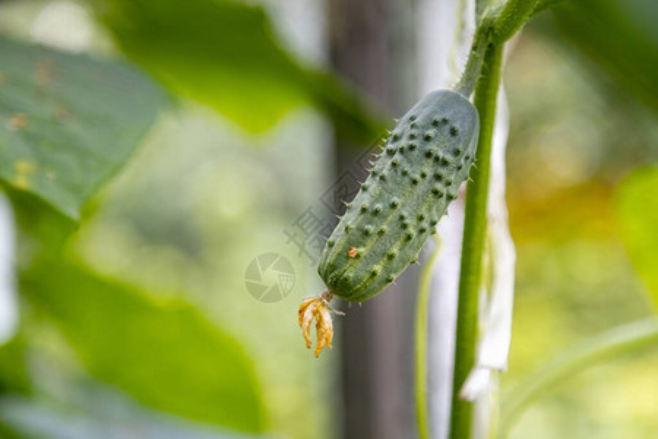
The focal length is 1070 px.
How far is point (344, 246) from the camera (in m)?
0.30
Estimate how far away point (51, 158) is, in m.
0.38
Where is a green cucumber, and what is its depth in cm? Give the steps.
Position in the image: (402, 196)
Edges: (339, 296), (464, 97)
Size in the image = sqrt((464 - 339)**2 + (296 - 97)**2) = 235 px
Physical size ~ 6.7 cm
Depth = focal length * physical size / size in the image = 1070 * 6.7 / 235 = 30.5 cm
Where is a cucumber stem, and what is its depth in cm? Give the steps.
Position in the image: (474, 60)
Edges: (464, 95), (487, 19)
Size in the image = sqrt((487 - 464)**2 + (95 - 19)**2) = 79 px
Physical size ~ 2.3 cm
Depth = focal length * physical size / size in the image = 1070 * 2.3 / 79 = 31.2 cm
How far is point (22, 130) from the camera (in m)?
0.39
